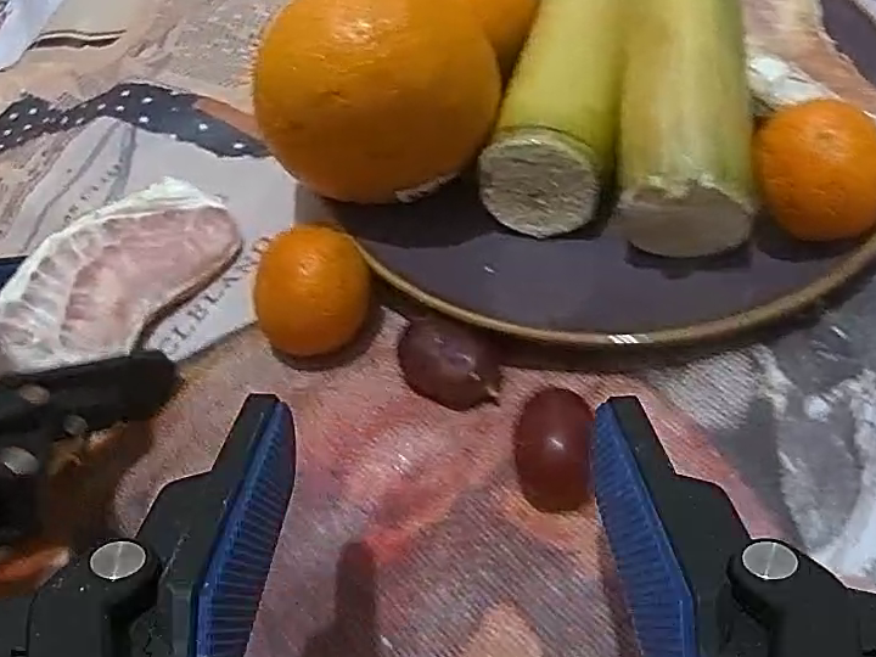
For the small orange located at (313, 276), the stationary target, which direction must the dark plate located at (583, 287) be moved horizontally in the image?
left

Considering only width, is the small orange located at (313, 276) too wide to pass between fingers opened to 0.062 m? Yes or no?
no

